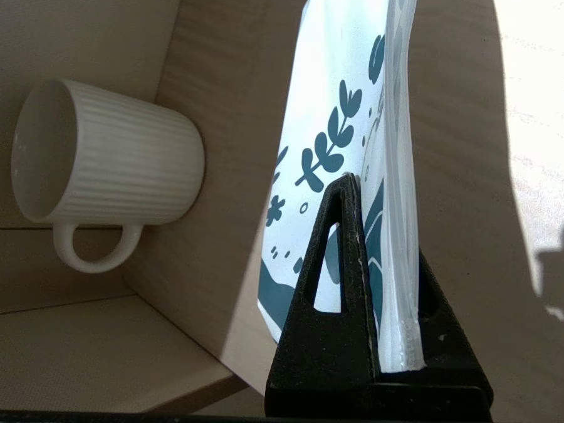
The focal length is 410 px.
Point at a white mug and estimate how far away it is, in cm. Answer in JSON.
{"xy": [108, 160], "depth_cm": 25.1}
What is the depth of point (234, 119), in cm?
29.4
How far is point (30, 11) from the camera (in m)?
0.262
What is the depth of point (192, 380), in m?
0.267
